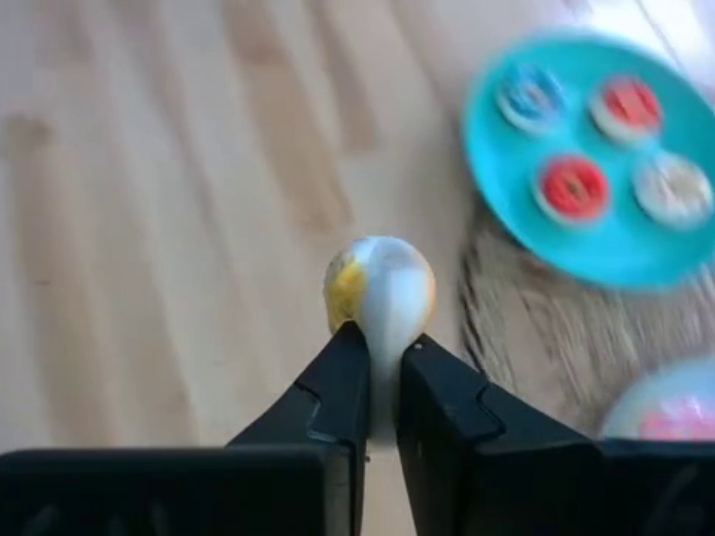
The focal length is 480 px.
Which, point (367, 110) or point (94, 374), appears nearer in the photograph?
point (94, 374)

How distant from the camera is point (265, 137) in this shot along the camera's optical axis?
13.38 inches

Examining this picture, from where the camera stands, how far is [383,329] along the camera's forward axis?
98 mm

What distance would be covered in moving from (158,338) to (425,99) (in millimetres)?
254

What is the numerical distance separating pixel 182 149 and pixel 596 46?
1.039 feet

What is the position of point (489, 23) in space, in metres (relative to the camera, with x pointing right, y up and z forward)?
(0.108, 0.202, 0.399)

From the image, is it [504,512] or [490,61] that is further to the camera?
[490,61]

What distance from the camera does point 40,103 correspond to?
32.4cm

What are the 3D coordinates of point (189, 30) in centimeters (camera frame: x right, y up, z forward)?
(-12.7, 18.0, 35.9)

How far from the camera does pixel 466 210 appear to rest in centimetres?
34.1

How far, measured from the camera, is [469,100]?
0.343 meters

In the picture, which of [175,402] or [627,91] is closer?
[175,402]

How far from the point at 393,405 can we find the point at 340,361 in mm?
17

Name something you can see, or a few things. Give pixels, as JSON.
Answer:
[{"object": "small yellow-and-white donut", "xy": [377, 291]}]

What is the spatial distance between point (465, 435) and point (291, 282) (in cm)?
25.4

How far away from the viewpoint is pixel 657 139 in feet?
1.217

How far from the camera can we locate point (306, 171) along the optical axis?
0.336 m

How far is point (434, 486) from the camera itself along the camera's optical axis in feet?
0.251
